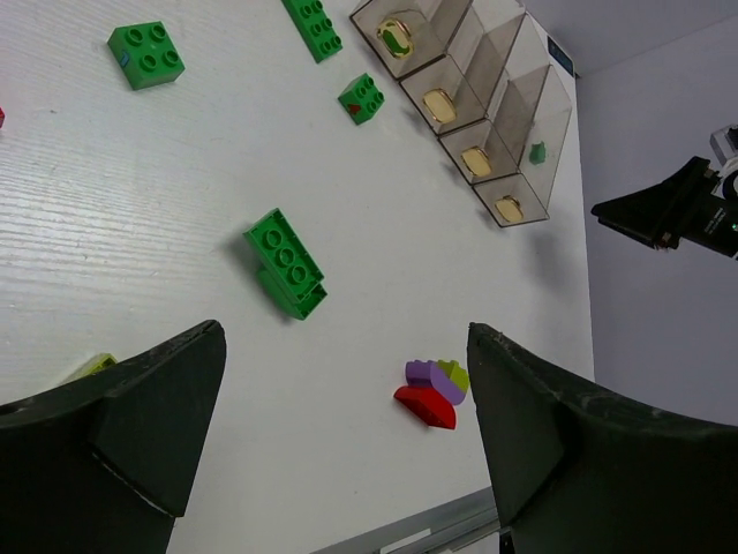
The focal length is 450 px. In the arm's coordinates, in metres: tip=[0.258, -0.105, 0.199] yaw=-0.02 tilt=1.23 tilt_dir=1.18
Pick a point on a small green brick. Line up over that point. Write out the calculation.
Small green brick: pixel (362, 98)
Where the gripper would land: (140, 347)
Gap right in the image ≈ 0.161 m
Gap up in the image ≈ 0.227 m
Image right, in the arm's axes = (cos(yaw), sin(yaw)) = (cos(-0.02), sin(-0.02)) = (1.000, -0.020)
Image up, in the arm's axes = (-sin(yaw), cos(yaw)) = (0.020, 1.000)
Move = gap right · image right + gap up · image up = 0.161 · (1.000, -0.020) + 0.227 · (0.020, 1.000) = (0.166, 0.224) m
New position = tip + move = (0.258, -0.105) + (0.166, 0.224) = (0.424, 0.119) m
Distance to move = √(0.166² + 0.224²) = 0.279 m
Lined up before the move (within 0.02 m)? 0.279 ≥ 0.02, so no
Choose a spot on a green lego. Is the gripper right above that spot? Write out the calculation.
Green lego: pixel (147, 57)
Where the gripper would land: (140, 347)
Gap right in the image ≈ -0.023 m
Gap up in the image ≈ 0.177 m
Image right, in the arm's axes = (cos(yaw), sin(yaw)) = (cos(-0.02), sin(-0.02)) = (1.000, -0.020)
Image up, in the arm's axes = (-sin(yaw), cos(yaw)) = (0.020, 1.000)
Move = gap right · image right + gap up · image up = -0.023 · (1.000, -0.020) + 0.177 · (0.020, 1.000) = (-0.019, 0.177) m
New position = tip + move = (0.258, -0.105) + (-0.019, 0.177) = (0.239, 0.072) m
Distance to move = √((-0.019)² + 0.177²) = 0.178 m
Lined up (within 0.02 m)? 0.178 ≥ 0.02, so no
